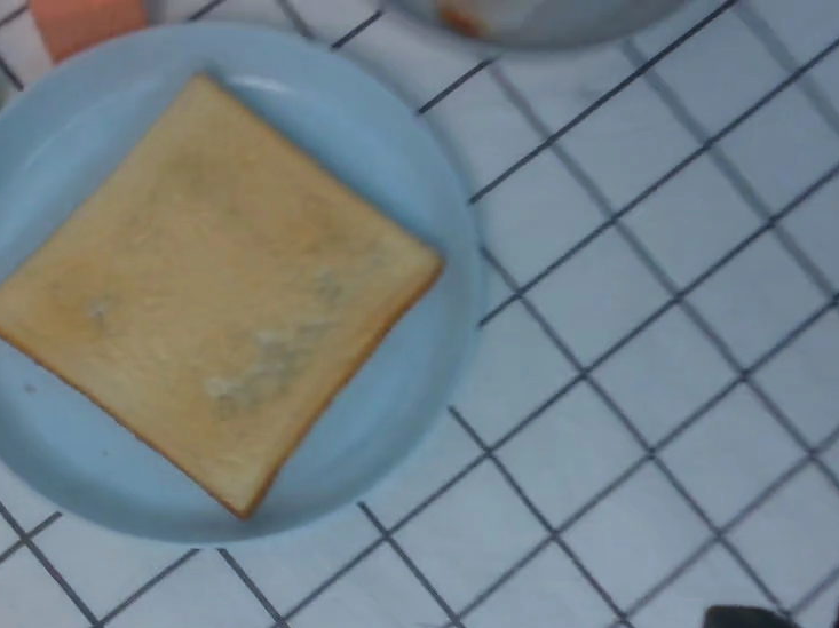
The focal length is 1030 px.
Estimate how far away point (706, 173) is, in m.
0.41
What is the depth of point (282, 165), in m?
0.37
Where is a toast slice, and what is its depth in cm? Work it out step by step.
Pixel: (215, 289)
Edge pixels: (112, 415), (310, 158)
Apparent span = sqrt((310 - 112)^2 + (415 - 158)^2) = 324 px
Real span: about 11.7 cm
Depth = focal length * real span / apparent span = 1030 * 11.7 / 324 = 37.2 cm
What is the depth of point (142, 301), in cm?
33.9
